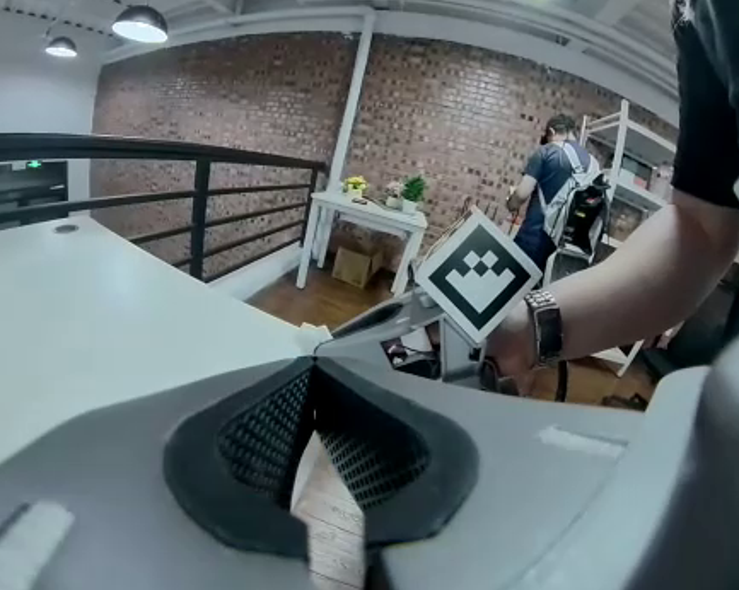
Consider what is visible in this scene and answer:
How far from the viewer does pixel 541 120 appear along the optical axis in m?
1.87

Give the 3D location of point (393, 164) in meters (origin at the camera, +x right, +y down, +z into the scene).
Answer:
(0.266, -1.227, 2.280)

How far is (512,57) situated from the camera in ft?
5.45

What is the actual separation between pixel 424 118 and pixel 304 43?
154.1cm

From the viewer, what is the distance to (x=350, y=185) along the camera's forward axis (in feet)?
6.16

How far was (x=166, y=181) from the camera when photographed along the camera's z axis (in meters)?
2.82

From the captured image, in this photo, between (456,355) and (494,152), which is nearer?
(456,355)

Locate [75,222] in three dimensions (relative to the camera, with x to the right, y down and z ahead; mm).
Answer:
(-741, -142, 383)

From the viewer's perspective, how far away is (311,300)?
196.7 cm

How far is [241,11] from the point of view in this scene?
169.5cm

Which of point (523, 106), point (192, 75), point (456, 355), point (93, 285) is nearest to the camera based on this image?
point (456, 355)

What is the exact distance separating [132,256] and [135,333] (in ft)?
0.80

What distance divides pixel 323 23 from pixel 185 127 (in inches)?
90.82

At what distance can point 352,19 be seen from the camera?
1642 millimetres

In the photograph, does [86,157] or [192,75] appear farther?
[192,75]

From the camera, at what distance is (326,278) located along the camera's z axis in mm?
2330

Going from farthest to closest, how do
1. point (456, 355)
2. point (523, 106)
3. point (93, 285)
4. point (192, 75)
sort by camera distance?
1. point (192, 75)
2. point (523, 106)
3. point (93, 285)
4. point (456, 355)

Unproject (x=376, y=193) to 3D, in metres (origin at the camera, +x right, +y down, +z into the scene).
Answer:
(0.091, -0.990, 2.430)

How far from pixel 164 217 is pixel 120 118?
2.28m

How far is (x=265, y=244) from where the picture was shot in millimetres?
2687

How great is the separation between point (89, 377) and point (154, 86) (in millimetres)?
4746

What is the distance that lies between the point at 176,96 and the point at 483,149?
3989 millimetres

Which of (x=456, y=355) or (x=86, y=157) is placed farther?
(x=86, y=157)
